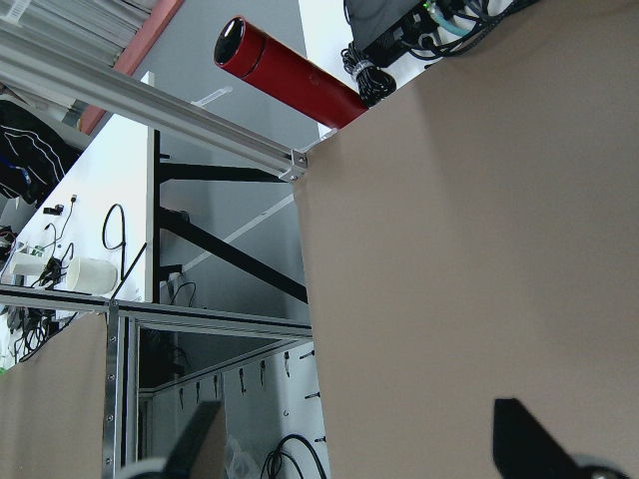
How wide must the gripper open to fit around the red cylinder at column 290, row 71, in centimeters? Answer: around 6.5 centimeters
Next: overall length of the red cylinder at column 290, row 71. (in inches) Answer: around 8.3 inches
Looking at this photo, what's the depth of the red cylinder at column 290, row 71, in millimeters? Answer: around 610 millimeters
